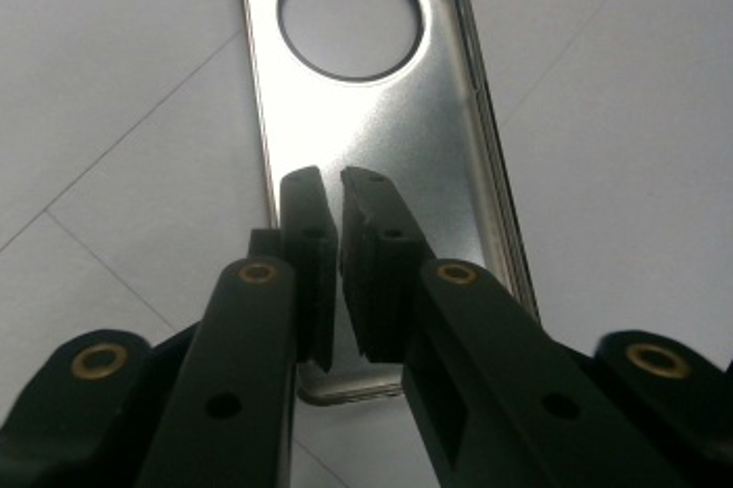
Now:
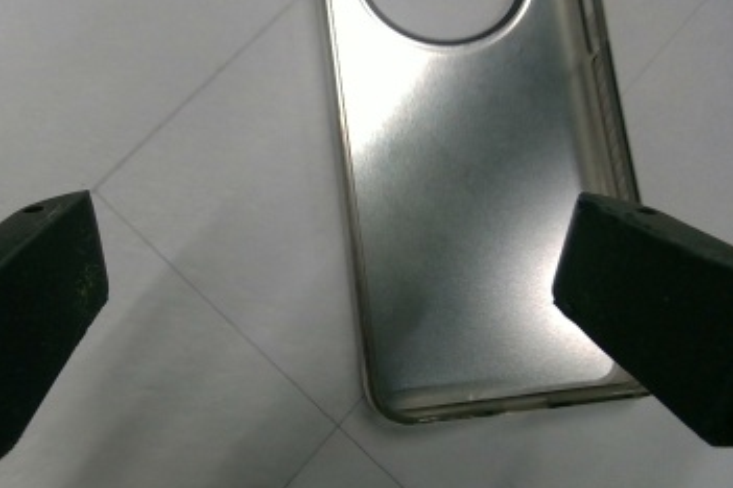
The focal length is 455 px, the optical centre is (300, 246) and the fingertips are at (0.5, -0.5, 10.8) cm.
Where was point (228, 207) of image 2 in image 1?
[167, 223]
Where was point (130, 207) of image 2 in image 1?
[78, 224]
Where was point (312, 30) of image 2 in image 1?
[240, 68]
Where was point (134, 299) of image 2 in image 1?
[82, 306]
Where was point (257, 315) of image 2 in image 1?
[193, 317]
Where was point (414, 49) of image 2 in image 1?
[329, 85]
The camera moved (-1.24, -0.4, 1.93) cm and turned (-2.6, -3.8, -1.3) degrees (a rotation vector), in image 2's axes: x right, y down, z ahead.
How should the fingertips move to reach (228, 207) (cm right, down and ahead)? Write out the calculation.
In image 1: (167, 223)
Lens distortion: small
Corrected for the turn = (167, 223) rotated by (2.6, 3.8, 1.3) degrees = (200, 200)
Disparity in x = 200 - 228 = -28 px
Pixels from centre = 200 - 300 = -100 px
Depth = (focal length × move right - pixels from centre × move ahead) / disparity = (455 × (-1.24) - (-100) × 1.93) / (-28) = (-564.2 - (-193)) / (-28) = -371.2 / (-28) = 13.3 cm
Right of the camera = (x - centre x) × depth / focal length = (228 - 300) × 13.3 / 455 = -2.1 cm
Down from the camera = (y - centre y) × depth / focal length = (207 - 246) × 13.3 / 455 = -1.1 cm
Offset = (right, down, depth) - fingertips = (-2.1, -1.1, 13.3) - (0.5, -0.5, 10.8) = (-2.6, -0.6, 2.5) cm
Between the fingers? no
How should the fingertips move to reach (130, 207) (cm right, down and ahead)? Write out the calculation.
In image 1: (78, 224)
Lens distortion: small, but there's too little parallax to triangulate reliably
Estimated depth ≈ 12.7 cm
Right of the camera = (x - centre x) × depth / focal length = (130 - 300) × 12.7 / 455 = -4.7 cm
Down from the camera = (y - centre y) × depth / focal length = (207 - 246) × 12.7 / 455 = -1.1 cm
Offset = (right, down, depth) - fingertips = (-4.7, -1.1, 12.7) - (0.5, -0.5, 10.8) = (-5.2, -0.6, 1.9) cm
Between the fingers? no
